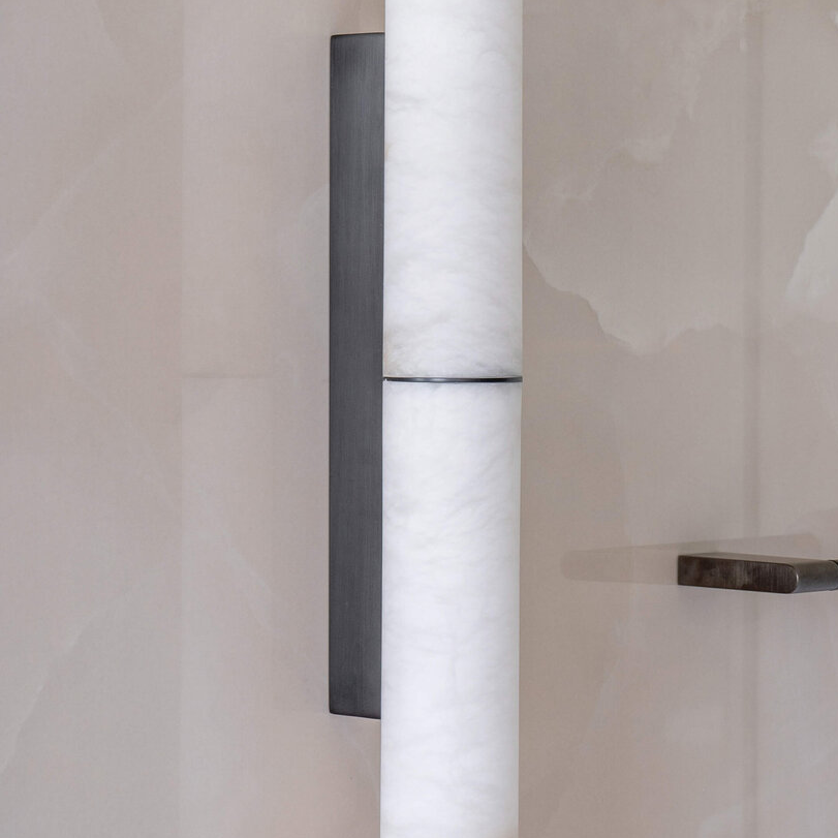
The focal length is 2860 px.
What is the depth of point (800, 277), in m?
1.550
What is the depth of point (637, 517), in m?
1.459
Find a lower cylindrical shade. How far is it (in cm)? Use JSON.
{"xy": [446, 738], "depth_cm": 123.1}
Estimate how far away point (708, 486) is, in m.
1.498
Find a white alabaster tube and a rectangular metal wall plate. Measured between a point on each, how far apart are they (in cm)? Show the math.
White alabaster tube: at (456, 26), depth ≈ 123.8 cm
Rectangular metal wall plate: at (355, 382), depth ≈ 131.2 cm
Offset in the image plane ≈ 16.4 cm
Depth offset = 131.2 - 123.8 = 7.4 cm
Distance = sqrt(offset in the image plane^2 + depth offset^2) = sqrt(16.4^2 + 7.4^2) = 18.0 cm
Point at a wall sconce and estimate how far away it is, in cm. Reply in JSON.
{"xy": [441, 372], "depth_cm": 123.6}
